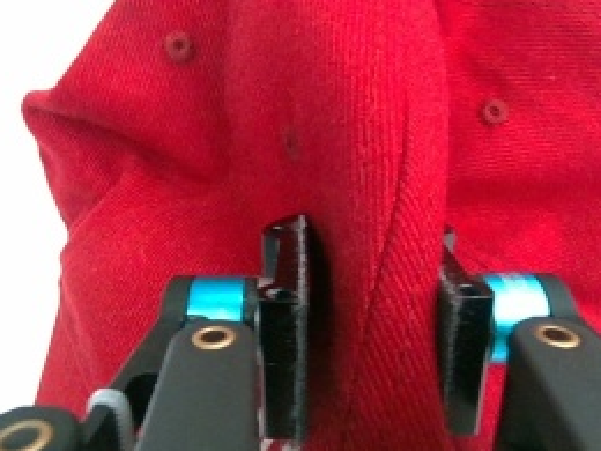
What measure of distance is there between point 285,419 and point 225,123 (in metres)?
0.098

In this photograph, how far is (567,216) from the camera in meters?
0.151

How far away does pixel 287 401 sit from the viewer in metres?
0.084

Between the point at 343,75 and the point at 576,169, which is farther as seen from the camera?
the point at 576,169

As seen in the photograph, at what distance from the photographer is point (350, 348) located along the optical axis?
0.088 metres

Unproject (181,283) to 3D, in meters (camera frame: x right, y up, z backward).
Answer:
(-0.021, -0.010, -0.087)

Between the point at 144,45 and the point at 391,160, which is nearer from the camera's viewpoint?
the point at 391,160

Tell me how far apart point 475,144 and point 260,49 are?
6.8cm

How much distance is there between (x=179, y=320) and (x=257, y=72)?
2.98 inches

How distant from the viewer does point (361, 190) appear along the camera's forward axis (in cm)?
8.9

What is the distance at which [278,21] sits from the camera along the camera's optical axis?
112mm

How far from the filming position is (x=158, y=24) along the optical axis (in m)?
0.153

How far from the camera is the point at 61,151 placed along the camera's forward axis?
159 millimetres

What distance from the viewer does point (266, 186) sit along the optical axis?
0.135 metres

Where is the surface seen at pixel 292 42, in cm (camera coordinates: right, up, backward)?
(-0.2, 3.8, -10.6)

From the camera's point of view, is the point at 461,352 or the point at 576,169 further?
the point at 576,169

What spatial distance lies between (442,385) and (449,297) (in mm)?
15

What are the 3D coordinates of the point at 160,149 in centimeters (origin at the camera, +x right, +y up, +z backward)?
(-4.4, 2.4, -15.8)

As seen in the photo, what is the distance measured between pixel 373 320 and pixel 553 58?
108 millimetres

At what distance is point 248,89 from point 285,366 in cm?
8.8

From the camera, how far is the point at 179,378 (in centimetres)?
6.3
